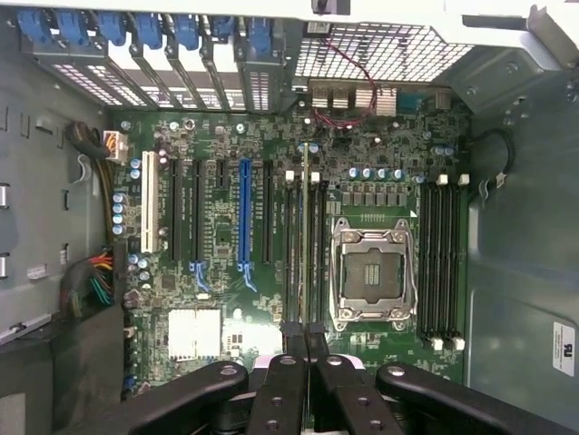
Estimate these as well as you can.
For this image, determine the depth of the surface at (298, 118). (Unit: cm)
About 32.3 centimeters.
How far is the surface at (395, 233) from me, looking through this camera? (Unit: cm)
I'd estimate 32.5 centimeters.
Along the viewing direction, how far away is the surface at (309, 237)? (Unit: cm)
Looks like 32.4 centimeters.
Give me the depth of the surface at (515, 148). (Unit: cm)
The depth is 27.1 centimeters.
